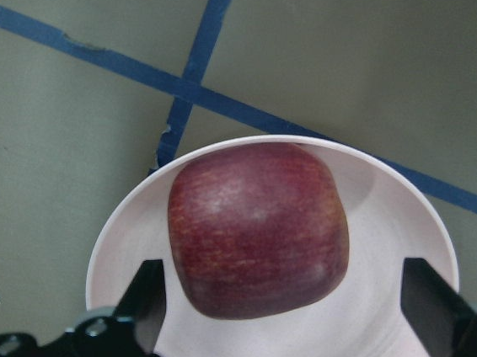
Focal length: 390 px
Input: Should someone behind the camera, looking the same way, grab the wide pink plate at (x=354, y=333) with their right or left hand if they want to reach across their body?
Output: left
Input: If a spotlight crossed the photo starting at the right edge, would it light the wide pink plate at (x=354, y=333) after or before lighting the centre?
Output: before
